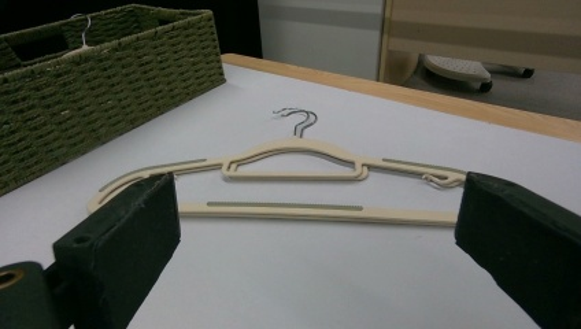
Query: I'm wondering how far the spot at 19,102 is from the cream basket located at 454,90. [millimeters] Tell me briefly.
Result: I can't see the cream basket here.
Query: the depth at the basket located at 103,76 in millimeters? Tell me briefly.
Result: Maybe 385 millimeters.
